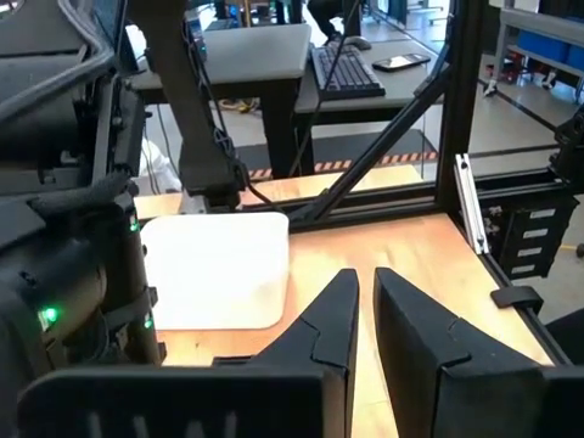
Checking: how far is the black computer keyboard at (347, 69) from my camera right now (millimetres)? 1023 mm
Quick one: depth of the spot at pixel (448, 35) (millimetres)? 490 mm
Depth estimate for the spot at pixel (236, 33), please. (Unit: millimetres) 1268 mm
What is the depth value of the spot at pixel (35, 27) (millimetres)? 202 mm
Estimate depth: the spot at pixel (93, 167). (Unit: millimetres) 180 mm
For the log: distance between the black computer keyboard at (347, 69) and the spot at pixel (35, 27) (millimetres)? 913 mm
